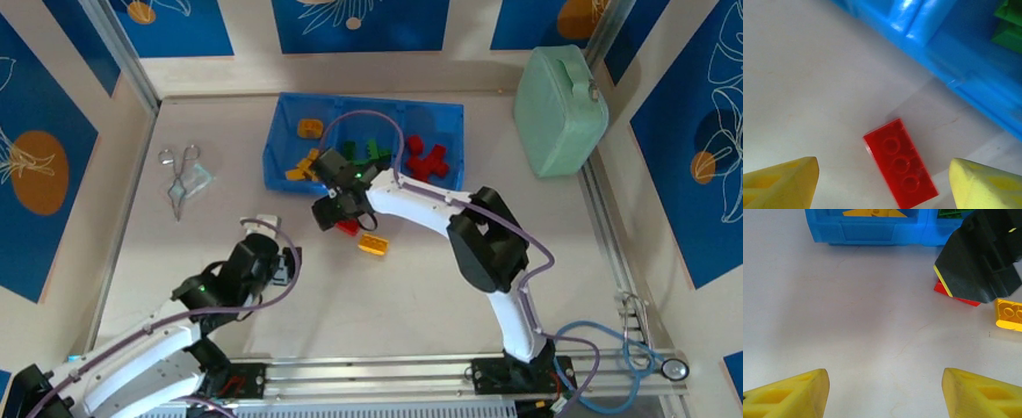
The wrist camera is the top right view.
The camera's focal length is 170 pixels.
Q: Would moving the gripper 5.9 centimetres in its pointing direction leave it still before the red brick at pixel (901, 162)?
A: nope
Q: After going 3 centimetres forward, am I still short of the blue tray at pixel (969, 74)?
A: nope
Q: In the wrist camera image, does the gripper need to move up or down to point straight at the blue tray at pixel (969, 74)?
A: up
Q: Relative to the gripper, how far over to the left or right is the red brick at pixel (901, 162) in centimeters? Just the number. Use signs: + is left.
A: -1.3
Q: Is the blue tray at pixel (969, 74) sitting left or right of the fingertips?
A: right
